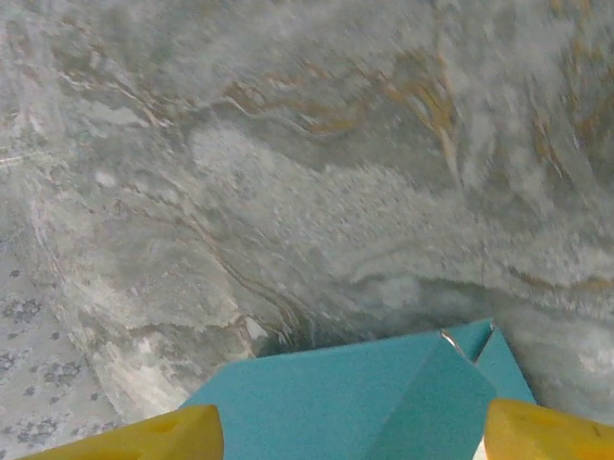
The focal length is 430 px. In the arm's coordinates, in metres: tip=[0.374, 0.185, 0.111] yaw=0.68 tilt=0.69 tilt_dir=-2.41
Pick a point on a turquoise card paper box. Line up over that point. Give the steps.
Turquoise card paper box: at (353, 432)
Going straight down, the gripper lands at: (511, 265)
Error right in the image ≈ -0.020 m
Error up in the image ≈ -0.039 m
Image right, in the arm's axes = (cos(yaw), sin(yaw)) = (cos(0.68), sin(0.68)) = (0.778, 0.629)
Image up, in the arm's axes = (-sin(yaw), cos(yaw)) = (-0.629, 0.778)
Move = error right × image right + error up × image up = -0.020 × (0.778, 0.629) + (-0.039) × (-0.629, 0.778) = (0.009, -0.043) m
New position = tip + move = (0.374, 0.185) + (0.009, -0.043) = (0.383, 0.142) m
Distance to move = √(0.009² + (-0.043)²) = 0.044 m
Already lined up (within 0.02 m)? 0.044 ≥ 0.02, so no
